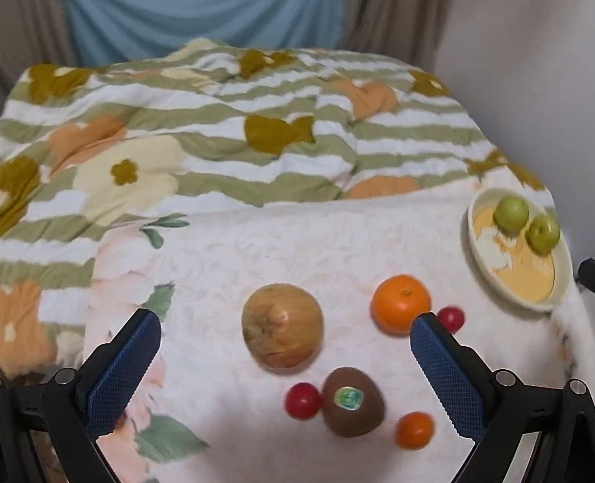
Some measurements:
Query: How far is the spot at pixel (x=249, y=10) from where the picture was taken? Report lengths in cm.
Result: About 107.1 cm from the camera.
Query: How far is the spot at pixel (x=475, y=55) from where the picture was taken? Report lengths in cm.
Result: About 88.9 cm from the camera.
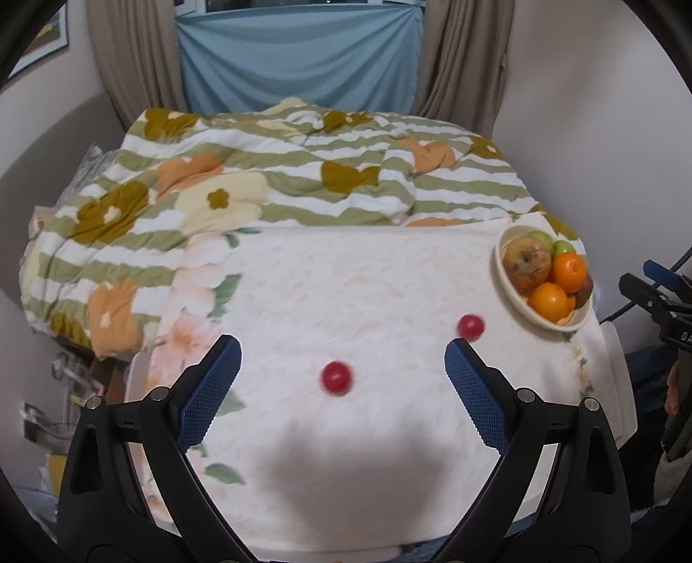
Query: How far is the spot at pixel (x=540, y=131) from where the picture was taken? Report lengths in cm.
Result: About 81.2 cm from the camera.
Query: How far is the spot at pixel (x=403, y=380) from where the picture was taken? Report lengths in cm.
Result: About 25.7 cm from the camera.
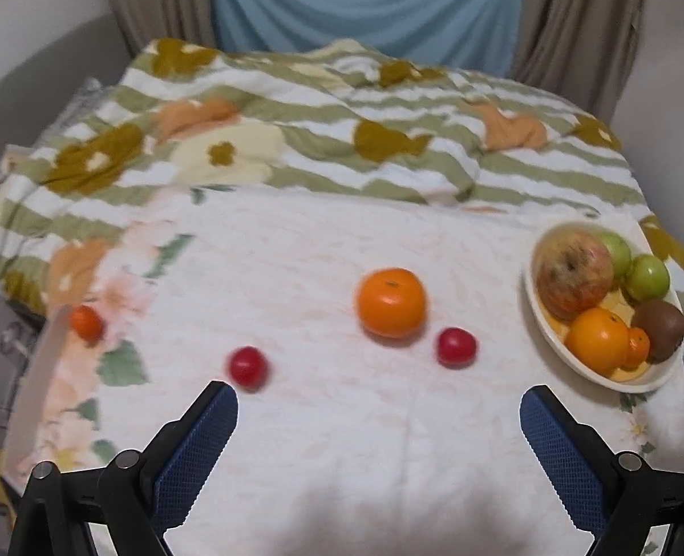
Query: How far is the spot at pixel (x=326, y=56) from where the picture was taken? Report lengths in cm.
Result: About 105.2 cm from the camera.
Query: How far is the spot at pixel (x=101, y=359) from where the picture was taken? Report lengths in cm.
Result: About 28.2 cm from the camera.
